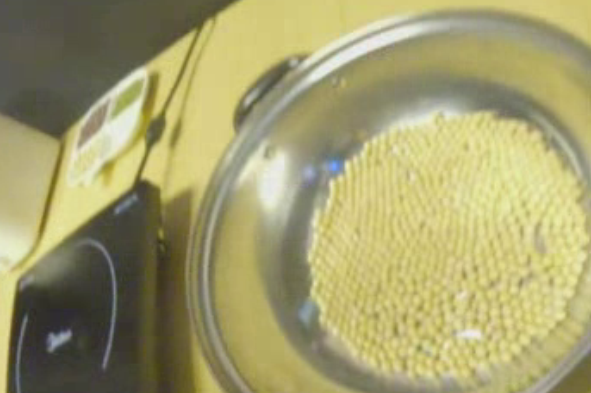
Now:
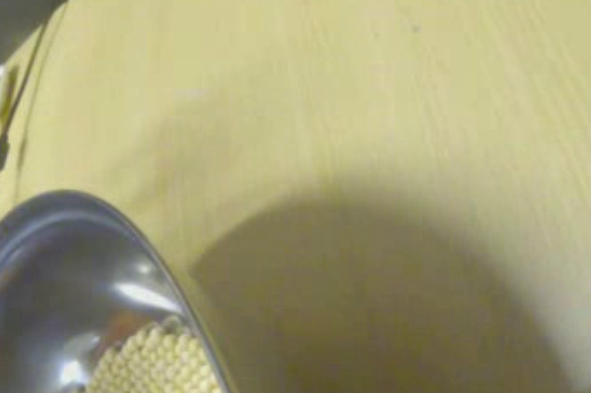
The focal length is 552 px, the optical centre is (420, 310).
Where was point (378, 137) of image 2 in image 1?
hidden
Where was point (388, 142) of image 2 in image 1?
hidden
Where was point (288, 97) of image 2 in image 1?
hidden
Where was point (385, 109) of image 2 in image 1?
hidden
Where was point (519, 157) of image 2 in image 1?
out of view
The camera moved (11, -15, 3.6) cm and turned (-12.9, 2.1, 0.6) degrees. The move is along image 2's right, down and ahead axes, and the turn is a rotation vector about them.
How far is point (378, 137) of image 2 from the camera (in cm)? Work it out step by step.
In image 1: hidden, so can't triangulate
Depth by eye ~ 25.3 cm
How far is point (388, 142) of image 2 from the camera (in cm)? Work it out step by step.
In image 1: hidden, so can't triangulate
Depth by eye ~ 25.1 cm
